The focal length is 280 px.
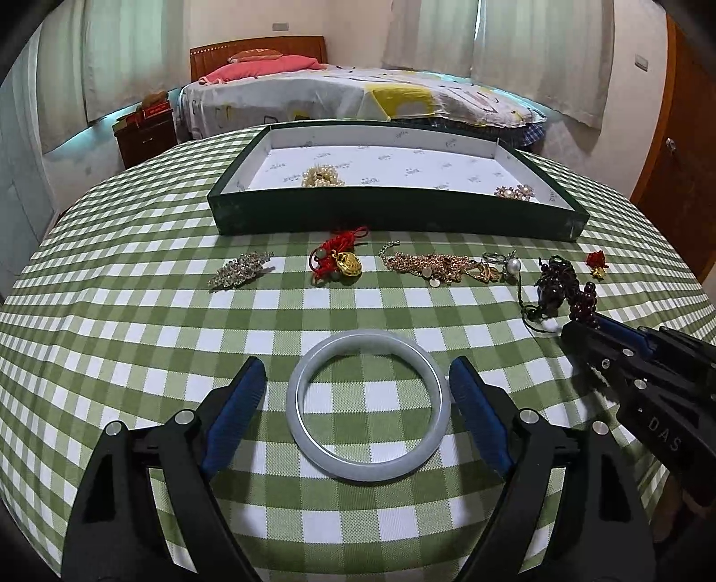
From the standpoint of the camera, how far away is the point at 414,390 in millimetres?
117

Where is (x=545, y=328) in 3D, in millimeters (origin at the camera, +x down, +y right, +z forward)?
(25, 116, 142)

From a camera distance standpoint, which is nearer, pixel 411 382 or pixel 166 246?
pixel 411 382

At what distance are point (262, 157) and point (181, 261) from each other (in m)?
0.177

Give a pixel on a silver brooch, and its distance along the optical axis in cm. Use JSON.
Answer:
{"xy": [241, 269], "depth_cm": 15.9}

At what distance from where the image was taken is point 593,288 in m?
0.121

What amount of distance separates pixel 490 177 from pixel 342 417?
1.039ft

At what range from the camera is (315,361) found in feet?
0.395

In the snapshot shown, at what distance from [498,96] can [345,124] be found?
4.551ft

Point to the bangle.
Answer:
(368, 405)

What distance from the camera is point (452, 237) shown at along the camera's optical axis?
7.85 inches

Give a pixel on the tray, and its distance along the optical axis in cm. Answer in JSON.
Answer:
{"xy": [394, 215], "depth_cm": 18.8}

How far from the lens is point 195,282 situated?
15.7cm

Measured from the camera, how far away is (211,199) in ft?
0.537

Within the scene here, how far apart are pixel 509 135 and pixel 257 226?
4.200 feet

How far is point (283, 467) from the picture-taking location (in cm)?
9.1

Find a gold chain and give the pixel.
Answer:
[429, 267]

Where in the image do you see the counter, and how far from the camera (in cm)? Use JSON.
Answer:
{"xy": [134, 340], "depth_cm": 12.3}

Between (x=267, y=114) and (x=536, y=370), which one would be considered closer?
(x=536, y=370)

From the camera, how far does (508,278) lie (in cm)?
17.1

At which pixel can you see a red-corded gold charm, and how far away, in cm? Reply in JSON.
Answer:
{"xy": [340, 262], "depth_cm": 16.0}

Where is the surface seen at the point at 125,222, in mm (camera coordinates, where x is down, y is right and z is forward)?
(-73, -254, 213)

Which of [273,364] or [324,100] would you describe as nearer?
[273,364]
